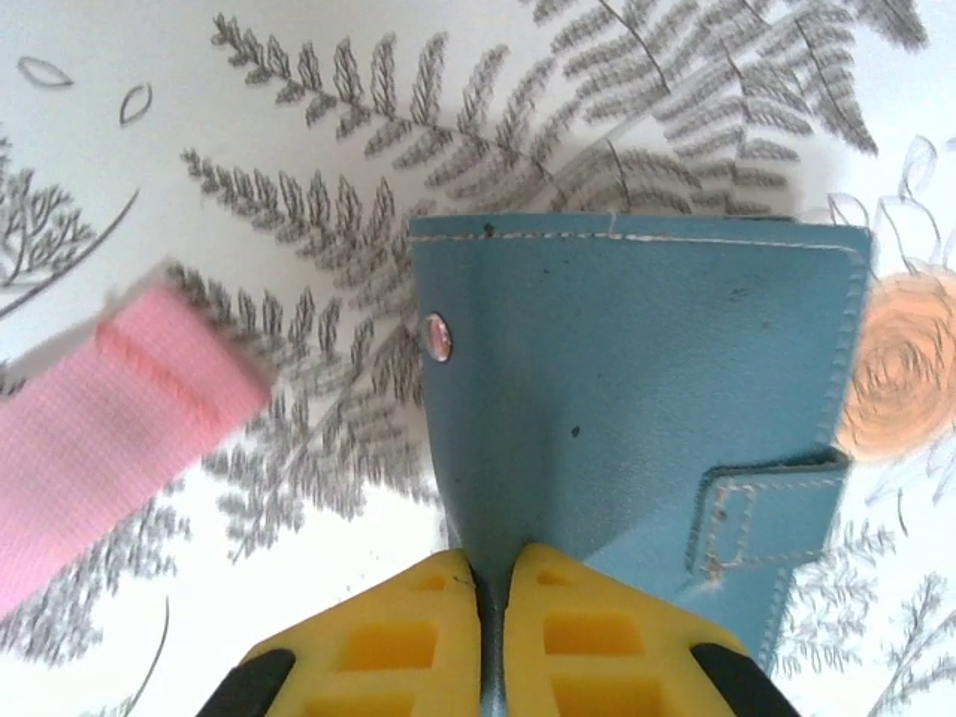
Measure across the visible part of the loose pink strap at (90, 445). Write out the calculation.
True size ≈ 2.6 cm
Edge pixels: (36, 378), (140, 507)
Apparent size = √((140 − 36)² + (507 − 378)²) = 166 px
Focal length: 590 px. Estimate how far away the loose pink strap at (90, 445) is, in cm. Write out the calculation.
Distance from the camera = focal length × true size ÷ apparent size = 590 × 2.6 ÷ 166 = 9.2 cm
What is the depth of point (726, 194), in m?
0.105
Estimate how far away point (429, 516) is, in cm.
11.2
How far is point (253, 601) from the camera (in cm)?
11.1
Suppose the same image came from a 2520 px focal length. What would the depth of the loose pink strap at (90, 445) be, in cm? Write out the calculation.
Distance from the camera = focal length × true size ÷ apparent size = 2520 × 2.6 ÷ 166 = 39.5 cm
